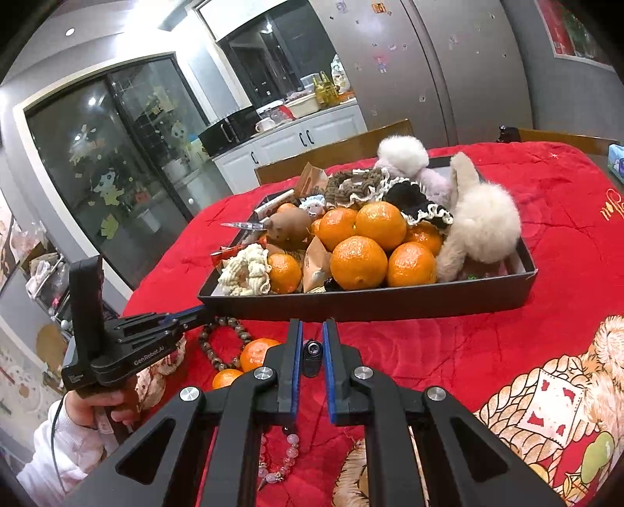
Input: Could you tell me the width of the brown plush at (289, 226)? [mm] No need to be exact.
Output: 42 mm
